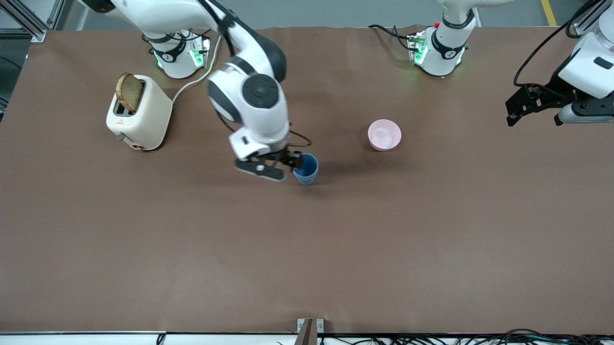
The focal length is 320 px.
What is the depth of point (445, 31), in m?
1.11
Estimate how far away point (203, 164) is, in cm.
116.6
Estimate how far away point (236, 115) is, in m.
0.61
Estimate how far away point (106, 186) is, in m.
1.14
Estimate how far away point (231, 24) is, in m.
0.63
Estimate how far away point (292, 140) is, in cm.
119.1
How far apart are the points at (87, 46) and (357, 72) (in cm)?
116.5
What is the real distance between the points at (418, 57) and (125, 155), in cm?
120.8
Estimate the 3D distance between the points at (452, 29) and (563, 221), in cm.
74.8
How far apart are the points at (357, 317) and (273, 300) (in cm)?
26.4
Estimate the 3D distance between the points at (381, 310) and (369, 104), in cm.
74.1
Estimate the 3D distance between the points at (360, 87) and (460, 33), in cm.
38.7
